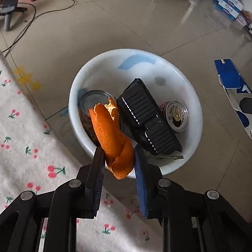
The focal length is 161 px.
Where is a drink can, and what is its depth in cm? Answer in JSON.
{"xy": [176, 116], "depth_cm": 23.2}
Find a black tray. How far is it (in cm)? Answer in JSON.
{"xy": [147, 123], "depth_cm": 20.6}
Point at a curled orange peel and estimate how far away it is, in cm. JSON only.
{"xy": [112, 137], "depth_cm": 10.7}
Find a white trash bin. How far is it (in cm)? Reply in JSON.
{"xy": [188, 95], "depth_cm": 24.6}
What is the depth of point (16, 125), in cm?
14.5
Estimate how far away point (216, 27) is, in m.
1.284
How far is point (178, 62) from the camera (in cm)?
76.9
